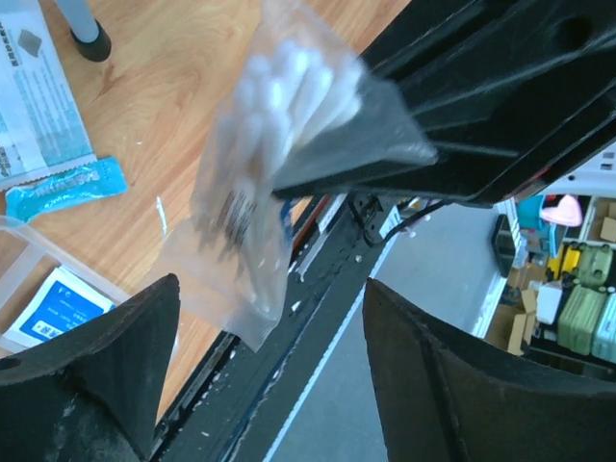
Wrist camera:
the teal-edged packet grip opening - 2 centimeters
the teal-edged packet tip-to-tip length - 7 centimeters
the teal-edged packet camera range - 26 centimeters
